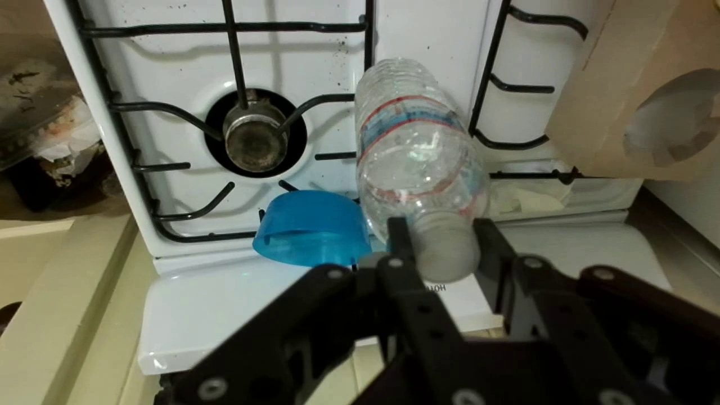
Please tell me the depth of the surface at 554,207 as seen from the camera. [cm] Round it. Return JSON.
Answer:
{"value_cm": 49}
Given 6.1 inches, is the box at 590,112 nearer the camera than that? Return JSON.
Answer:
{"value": false}
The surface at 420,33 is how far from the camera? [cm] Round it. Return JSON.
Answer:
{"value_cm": 36}
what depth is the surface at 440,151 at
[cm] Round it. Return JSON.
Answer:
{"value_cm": 18}
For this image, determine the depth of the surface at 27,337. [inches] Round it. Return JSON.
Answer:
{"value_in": 19}
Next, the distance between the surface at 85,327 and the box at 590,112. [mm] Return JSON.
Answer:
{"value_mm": 589}
